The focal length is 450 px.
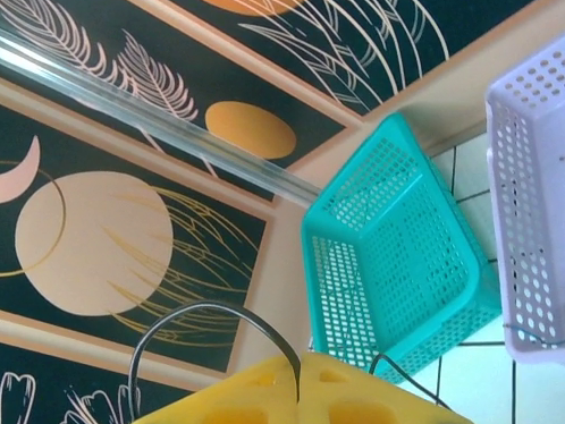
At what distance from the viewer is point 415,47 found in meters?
0.577

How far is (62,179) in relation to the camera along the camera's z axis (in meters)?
0.757

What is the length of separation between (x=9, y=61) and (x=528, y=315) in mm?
836

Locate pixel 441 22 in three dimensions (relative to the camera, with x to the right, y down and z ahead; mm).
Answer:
(192, -229, 535)

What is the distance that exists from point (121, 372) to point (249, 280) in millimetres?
278

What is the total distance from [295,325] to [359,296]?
24.3 cm

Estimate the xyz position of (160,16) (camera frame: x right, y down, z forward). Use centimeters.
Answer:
(-17.1, -27.5, 63.1)

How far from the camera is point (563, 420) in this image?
0.400 m

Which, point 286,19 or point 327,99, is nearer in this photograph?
point 286,19

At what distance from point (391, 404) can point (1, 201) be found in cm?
78.4

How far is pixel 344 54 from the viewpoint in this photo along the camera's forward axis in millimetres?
617

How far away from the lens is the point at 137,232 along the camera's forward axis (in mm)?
797

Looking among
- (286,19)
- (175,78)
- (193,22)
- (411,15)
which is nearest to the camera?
(411,15)

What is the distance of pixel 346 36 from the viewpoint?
58.8 cm

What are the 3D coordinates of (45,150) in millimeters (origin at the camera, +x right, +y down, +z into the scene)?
(-398, -104, 755)

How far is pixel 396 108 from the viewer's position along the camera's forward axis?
2.262 feet

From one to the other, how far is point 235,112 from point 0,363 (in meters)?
0.536

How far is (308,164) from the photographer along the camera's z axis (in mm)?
904

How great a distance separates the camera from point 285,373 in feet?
0.264

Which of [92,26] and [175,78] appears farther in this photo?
[175,78]

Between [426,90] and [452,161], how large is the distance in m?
0.114

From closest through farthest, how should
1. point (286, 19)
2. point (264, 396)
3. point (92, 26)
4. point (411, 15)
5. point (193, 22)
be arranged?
point (264, 396) < point (411, 15) < point (286, 19) < point (193, 22) < point (92, 26)

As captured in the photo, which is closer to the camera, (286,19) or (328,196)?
(286,19)
